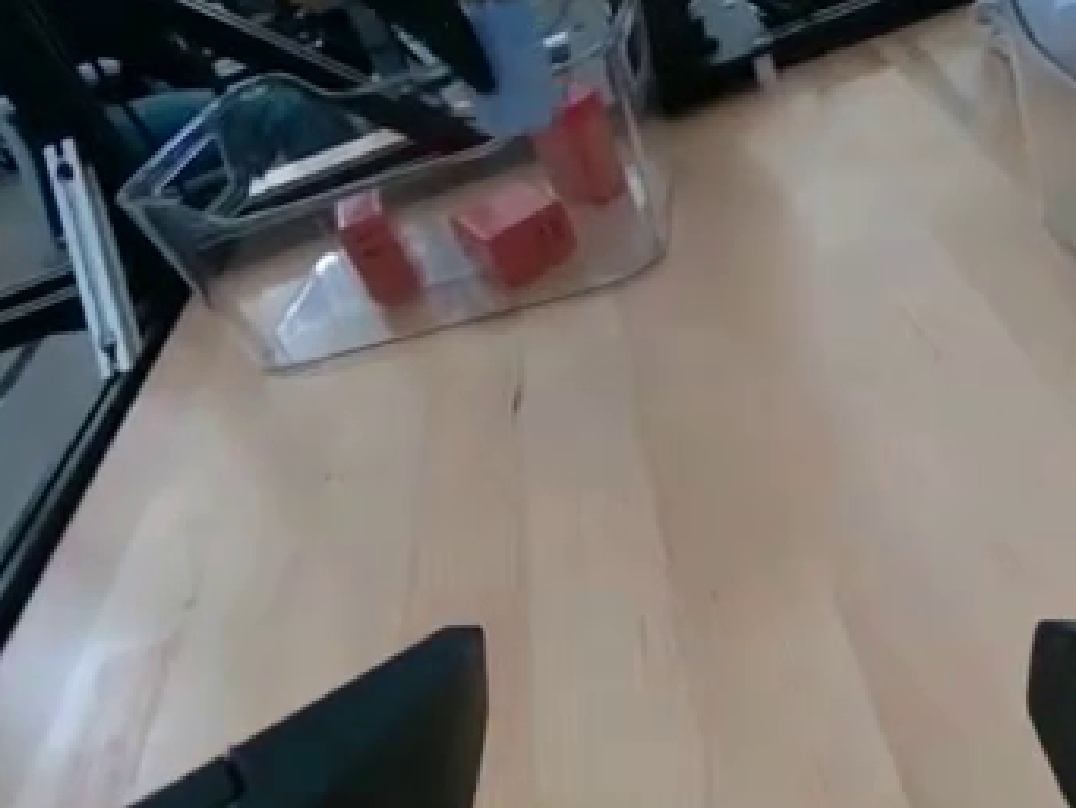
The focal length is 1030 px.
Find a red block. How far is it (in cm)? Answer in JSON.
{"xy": [512, 228], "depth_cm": 51.2}
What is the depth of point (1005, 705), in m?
0.260
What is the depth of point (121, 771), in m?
0.342
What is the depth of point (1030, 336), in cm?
37.0
